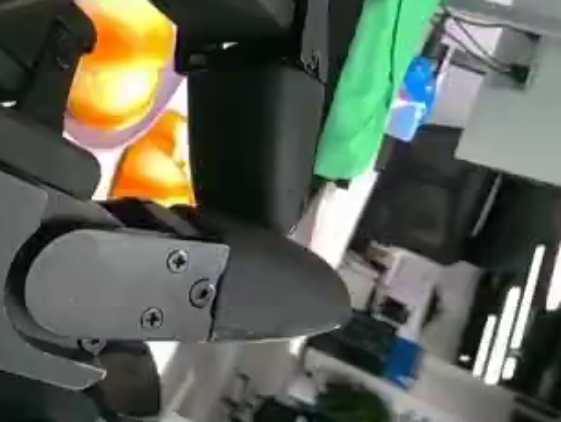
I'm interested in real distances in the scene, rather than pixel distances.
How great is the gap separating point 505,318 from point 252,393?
1.801m

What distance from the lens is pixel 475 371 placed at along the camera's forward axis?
15.856 feet

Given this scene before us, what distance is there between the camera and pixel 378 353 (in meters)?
4.636

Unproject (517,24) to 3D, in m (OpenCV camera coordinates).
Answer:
(0.402, -0.318, 1.230)

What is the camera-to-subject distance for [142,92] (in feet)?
1.112

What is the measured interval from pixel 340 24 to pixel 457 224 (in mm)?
1250

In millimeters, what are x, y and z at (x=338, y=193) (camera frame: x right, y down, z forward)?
(89, -29, 1151)

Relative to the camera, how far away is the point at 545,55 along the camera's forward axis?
1.225m

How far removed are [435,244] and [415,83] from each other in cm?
92.0

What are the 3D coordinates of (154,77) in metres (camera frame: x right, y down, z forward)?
(-0.061, -0.064, 0.342)

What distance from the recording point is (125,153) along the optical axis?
45.7 centimetres

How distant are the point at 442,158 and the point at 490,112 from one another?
0.592 meters

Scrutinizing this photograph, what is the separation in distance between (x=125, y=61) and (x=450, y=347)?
482.6 centimetres

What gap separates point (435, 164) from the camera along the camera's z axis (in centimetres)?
178.9

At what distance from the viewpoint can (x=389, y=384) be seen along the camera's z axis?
4.598 m

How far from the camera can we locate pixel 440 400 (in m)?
4.630

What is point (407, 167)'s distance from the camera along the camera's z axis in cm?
182.9

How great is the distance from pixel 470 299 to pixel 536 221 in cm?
319.4
